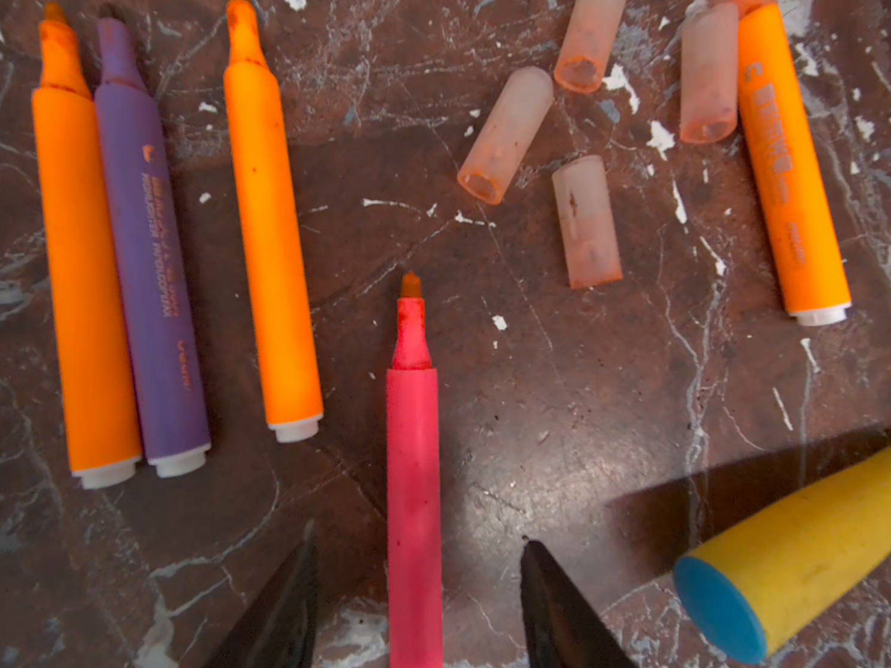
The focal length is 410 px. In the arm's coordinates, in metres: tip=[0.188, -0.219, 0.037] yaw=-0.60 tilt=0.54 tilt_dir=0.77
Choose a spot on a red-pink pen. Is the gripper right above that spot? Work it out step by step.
Red-pink pen: pixel (412, 377)
Going straight down, the gripper lands at: (408, 534)
Offset right in the image ≈ 0.001 m
Offset up in the image ≈ 0.042 m
Image right, in the arm's axes = (cos(yaw), sin(yaw)) = (cos(-0.60), sin(-0.60)) = (0.825, -0.565)
Image up, in the arm's axes = (-sin(yaw), cos(yaw)) = (0.565, 0.825)
Move = offset right × image right + offset up × image up = 0.001 × (0.825, -0.565) + 0.042 × (0.565, 0.825) = (0.025, 0.034) m
Goal = tip + move = (0.188, -0.219) + (0.025, 0.034) = (0.213, -0.185) m
Distance to move = √(0.025² + 0.034²) = 0.042 m
Lined up (within 0.02 m)? 0.042 ≥ 0.02, so no
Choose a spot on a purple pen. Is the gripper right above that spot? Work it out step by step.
Purple pen: pixel (155, 300)
Going straight down, the gripper lands at: (408, 534)
Offset right in the image ≈ -0.067 m
Offset up in the image ≈ 0.061 m
Image right, in the arm's axes = (cos(yaw), sin(yaw)) = (cos(-0.60), sin(-0.60)) = (0.825, -0.565)
Image up, in the arm's axes = (-sin(yaw), cos(yaw)) = (0.565, 0.825)
Move = offset right × image right + offset up × image up = -0.067 × (0.825, -0.565) + 0.061 × (0.565, 0.825) = (-0.021, 0.088) m
Goal = tip + move = (0.188, -0.219) + (-0.021, 0.088) = (0.167, -0.131) m
Distance to move = √((-0.021)² + 0.088²) = 0.090 m
Lined up (within 0.02 m)? 0.090 ≥ 0.02, so no
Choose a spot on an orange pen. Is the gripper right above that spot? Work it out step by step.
Orange pen: pixel (279, 300)
Going straight down, the gripper lands at: (408, 534)
Offset right in the image ≈ -0.035 m
Offset up in the image ≈ 0.061 m
Image right, in the arm's axes = (cos(yaw), sin(yaw)) = (cos(-0.60), sin(-0.60)) = (0.825, -0.565)
Image up, in the arm's axes = (-sin(yaw), cos(yaw)) = (0.565, 0.825)
Move = offset right × image right + offset up × image up = -0.035 × (0.825, -0.565) + 0.061 × (0.565, 0.825) = (0.006, 0.070) m
Goal = tip + move = (0.188, -0.219) + (0.006, 0.070) = (0.194, -0.149) m
Distance to move = √(0.006² + 0.070²) = 0.070 m
Lined up (within 0.02 m)? 0.070 ≥ 0.02, so no
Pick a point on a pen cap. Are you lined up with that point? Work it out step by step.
Pen cap: pixel (520, 109)
Going straight down, the gripper lands at: (408, 534)
Offset right in the image ≈ 0.033 m
Offset up in the image ≈ 0.115 m
Image right, in the arm's axes = (cos(yaw), sin(yaw)) = (cos(-0.60), sin(-0.60)) = (0.825, -0.565)
Image up, in the arm's axes = (-sin(yaw), cos(yaw)) = (0.565, 0.825)
Move = offset right × image right + offset up × image up = 0.033 × (0.825, -0.565) + 0.115 × (0.565, 0.825) = (0.092, 0.076) m
Goal = tip + move = (0.188, -0.219) + (0.092, 0.076) = (0.280, -0.143) m
Distance to move = √(0.092² + 0.076²) = 0.119 m
Lined up (within 0.02 m)? 0.119 ≥ 0.02, so no
